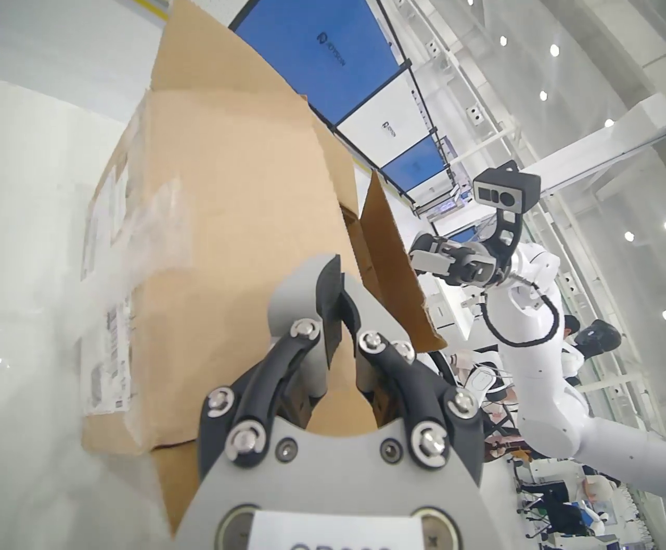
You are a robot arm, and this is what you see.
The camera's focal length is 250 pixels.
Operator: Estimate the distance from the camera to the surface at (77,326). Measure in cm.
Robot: 21.0 cm.
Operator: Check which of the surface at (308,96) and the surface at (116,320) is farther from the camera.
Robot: The surface at (308,96).
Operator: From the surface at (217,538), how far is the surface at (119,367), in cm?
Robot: 12.7 cm.
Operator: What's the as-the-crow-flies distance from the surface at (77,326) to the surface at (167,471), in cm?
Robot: 19.9 cm.
